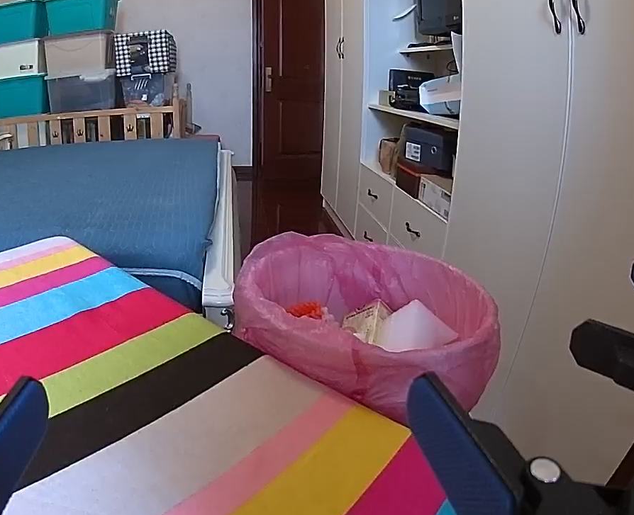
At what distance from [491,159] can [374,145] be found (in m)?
1.19

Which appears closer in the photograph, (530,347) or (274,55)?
(530,347)

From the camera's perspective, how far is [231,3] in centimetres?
351.8

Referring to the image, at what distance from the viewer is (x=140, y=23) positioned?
3407mm

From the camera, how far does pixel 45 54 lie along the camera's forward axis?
104.46 inches

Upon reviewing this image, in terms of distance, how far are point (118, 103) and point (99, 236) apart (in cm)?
259.5

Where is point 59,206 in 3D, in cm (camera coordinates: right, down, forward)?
(-69.0, -14.2, 103.3)

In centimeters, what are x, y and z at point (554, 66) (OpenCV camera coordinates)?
(51.4, -38.4, 75.1)

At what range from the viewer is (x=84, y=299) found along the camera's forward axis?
1.238ft

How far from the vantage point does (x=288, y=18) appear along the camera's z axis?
3505 mm

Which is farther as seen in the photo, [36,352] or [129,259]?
[129,259]

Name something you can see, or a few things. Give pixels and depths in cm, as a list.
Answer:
- tabletop (102,472): 20.5 cm

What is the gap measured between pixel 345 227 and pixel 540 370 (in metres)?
1.79

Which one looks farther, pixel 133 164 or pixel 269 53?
pixel 269 53

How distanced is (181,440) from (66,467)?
7.3 cm

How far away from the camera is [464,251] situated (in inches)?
47.45

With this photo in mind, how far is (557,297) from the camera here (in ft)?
2.65

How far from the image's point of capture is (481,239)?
1.11 meters
